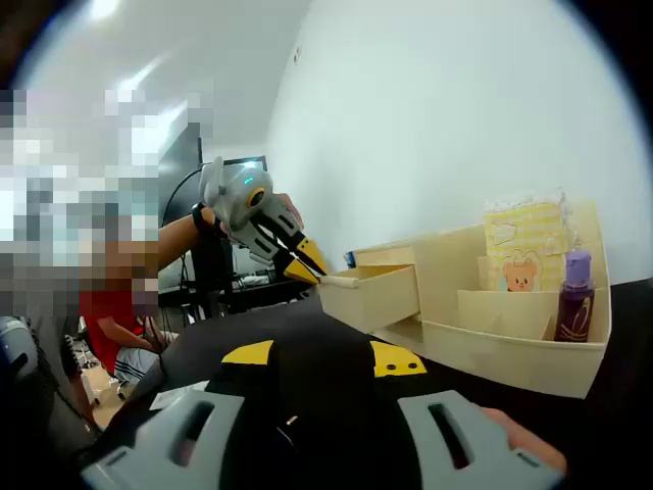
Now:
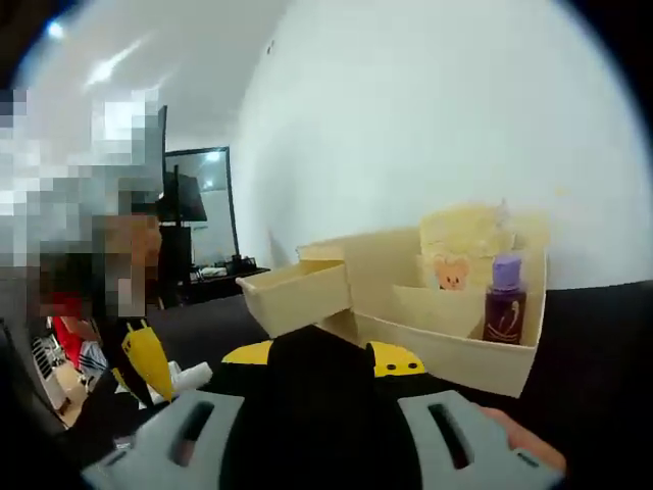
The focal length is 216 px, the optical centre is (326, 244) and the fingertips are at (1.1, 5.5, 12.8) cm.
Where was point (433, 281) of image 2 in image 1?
[501, 283]
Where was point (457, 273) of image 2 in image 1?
[525, 273]
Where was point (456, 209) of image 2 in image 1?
[521, 205]
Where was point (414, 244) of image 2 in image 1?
[474, 246]
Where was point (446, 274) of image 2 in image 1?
[514, 275]
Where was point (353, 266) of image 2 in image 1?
[420, 268]
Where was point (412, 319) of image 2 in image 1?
[482, 323]
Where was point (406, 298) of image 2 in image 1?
[473, 302]
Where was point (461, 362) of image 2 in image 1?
[529, 366]
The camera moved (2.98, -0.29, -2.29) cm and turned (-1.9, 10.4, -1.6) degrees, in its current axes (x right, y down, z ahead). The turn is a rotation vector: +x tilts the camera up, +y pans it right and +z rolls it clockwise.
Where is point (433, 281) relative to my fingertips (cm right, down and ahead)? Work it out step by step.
In image 1: (501, 283)
Lens distortion: too large to triangulate
Estimated depth: about 25.0 cm
Right of the camera: about 13.7 cm
Down from the camera: about 4.7 cm
From the fingertips = (right, down, depth) - fingertips = (13.7, 4.7, 25.0) - (1.1, 5.5, 12.8) = (12.6, -0.8, 12.2) cm
If I closed now, would that point be between the fingertips? no
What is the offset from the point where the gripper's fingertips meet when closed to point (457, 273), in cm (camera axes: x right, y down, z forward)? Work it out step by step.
In image 1: (525, 273)
Lens distortion: too large to triangulate
Estimated depth: about 21.7 cm
Right of the camera: about 15.4 cm
Down from the camera: about 3.4 cm
From the fingertips = (right, down, depth) - fingertips = (15.4, 3.4, 21.7) - (1.1, 5.5, 12.8) = (14.3, -2.1, 8.9) cm
If I closed now, would that point be between the fingertips? no
